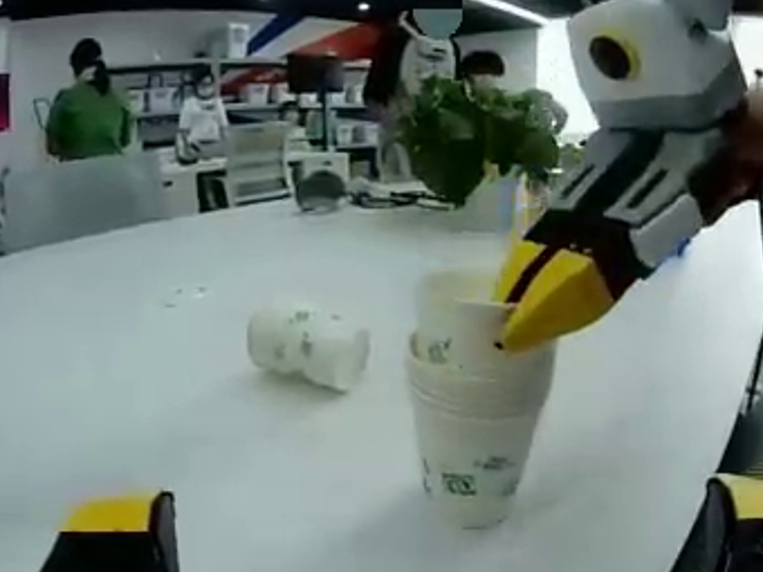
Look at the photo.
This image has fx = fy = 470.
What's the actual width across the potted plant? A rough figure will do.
I'd say 31 cm.

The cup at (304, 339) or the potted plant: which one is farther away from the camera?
The potted plant is more distant.

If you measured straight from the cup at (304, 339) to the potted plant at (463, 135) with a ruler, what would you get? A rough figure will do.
57 cm

